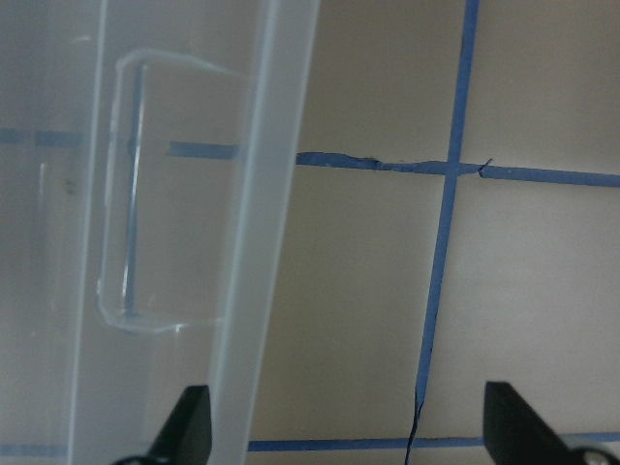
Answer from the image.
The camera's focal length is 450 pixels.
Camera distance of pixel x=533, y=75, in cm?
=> 34.0 cm
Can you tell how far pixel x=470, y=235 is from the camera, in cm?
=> 35.9 cm
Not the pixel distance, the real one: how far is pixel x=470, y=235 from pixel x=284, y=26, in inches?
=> 8.3 in
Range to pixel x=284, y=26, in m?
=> 0.310 m
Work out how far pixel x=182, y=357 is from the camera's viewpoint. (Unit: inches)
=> 13.7 in
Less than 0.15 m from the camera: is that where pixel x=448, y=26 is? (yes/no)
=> No
